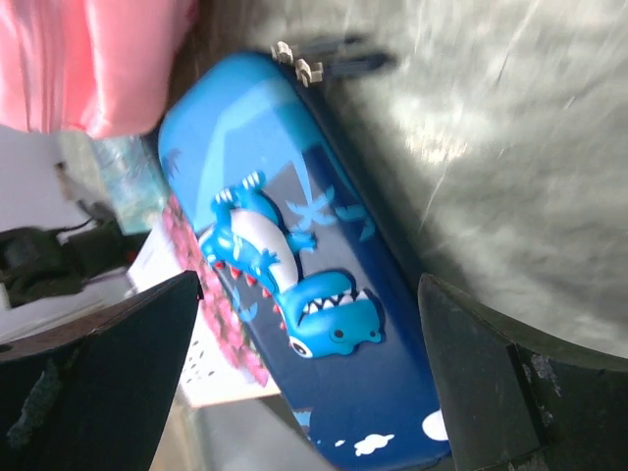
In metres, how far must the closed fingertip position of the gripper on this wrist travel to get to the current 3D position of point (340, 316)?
0.033

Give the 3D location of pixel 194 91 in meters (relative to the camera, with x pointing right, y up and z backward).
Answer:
(-0.065, 0.073, -0.197)

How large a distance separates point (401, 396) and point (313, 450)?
0.211 m

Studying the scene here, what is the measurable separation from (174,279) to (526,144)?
5.29 inches

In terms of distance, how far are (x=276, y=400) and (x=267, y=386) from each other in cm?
10.8

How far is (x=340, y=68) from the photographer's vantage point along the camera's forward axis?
183 millimetres

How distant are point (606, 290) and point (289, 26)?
0.613ft

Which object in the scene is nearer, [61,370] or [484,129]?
[61,370]

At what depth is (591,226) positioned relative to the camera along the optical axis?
13.4 cm

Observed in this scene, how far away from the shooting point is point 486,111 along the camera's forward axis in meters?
0.146

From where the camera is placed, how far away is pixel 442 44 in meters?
0.149

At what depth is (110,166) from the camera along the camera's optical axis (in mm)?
405

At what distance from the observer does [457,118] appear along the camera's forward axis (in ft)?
0.507

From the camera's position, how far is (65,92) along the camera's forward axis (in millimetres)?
230

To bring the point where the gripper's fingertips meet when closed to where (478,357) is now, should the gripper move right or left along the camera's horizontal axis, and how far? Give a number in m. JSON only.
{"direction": "right", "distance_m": 0.043}

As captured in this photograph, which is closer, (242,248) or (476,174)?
(476,174)

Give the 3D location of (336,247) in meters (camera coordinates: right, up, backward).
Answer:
(0.006, -0.006, -0.171)

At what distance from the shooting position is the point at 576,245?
0.457 feet

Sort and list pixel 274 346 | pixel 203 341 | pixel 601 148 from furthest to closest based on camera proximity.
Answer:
1. pixel 203 341
2. pixel 274 346
3. pixel 601 148

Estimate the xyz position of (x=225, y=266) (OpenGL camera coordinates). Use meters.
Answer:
(-0.050, -0.017, -0.202)

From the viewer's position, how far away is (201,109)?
0.633 ft

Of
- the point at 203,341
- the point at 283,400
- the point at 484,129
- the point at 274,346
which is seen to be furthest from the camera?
the point at 283,400

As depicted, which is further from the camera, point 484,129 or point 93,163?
point 93,163

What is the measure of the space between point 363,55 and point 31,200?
2.462ft

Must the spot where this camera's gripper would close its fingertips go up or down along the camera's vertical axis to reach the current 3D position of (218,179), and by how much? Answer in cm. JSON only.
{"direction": "up", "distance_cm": 4.6}

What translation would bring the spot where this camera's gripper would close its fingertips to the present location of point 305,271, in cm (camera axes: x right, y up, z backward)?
(-0.2, 0.1, -3.1)

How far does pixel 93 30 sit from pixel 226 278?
0.138 metres
